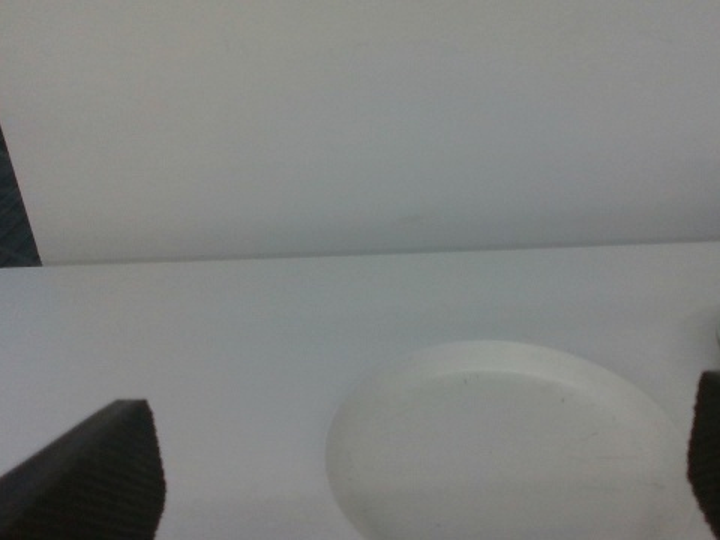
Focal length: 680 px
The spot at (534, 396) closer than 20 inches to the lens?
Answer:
yes
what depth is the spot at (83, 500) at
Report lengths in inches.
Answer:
3.8
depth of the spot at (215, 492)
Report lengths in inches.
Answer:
13.8
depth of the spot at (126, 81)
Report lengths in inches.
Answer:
21.9
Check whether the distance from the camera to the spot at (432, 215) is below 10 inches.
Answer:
no
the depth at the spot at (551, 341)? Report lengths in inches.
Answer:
17.8
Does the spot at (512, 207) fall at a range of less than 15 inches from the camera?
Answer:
no
